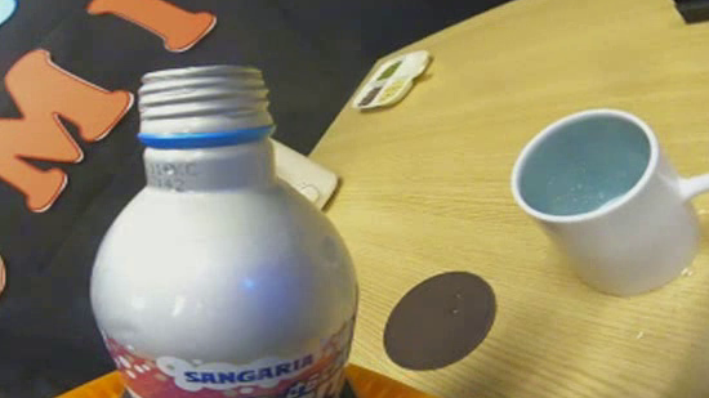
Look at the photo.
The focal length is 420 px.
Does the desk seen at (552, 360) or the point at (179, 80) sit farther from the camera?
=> desk seen at (552, 360)
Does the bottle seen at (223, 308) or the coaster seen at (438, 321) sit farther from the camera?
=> coaster
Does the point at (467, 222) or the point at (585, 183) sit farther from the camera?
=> point at (467, 222)
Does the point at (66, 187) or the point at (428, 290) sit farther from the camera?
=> point at (66, 187)
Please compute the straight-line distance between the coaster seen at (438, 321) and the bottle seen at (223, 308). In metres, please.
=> 0.19
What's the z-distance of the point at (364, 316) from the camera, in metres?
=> 0.29
